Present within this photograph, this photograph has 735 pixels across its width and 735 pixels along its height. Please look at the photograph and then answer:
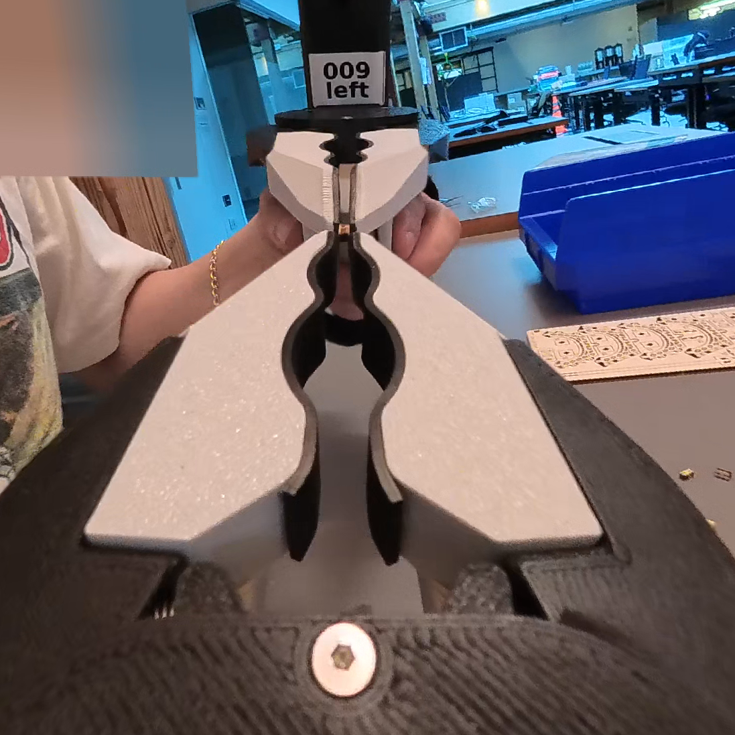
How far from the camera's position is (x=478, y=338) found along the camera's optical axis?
96mm

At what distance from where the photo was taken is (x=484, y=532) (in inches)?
2.71

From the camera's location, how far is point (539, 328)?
455mm

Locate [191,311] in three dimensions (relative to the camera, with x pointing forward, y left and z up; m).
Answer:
(0.383, 0.128, 0.043)

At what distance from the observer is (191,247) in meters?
4.23

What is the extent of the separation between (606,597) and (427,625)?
0.83 inches

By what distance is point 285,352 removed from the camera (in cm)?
9.2

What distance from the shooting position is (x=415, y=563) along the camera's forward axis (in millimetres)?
81

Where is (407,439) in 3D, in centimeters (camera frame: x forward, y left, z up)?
(7.9, -0.5, -0.9)

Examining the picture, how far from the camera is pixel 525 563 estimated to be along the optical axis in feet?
0.22

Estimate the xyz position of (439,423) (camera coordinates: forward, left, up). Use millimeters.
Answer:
(81, -10, -7)

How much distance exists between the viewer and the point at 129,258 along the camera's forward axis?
1.365 feet

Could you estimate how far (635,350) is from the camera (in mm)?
385

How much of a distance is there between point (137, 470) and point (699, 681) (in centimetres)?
6.6

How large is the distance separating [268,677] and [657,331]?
42.0 cm
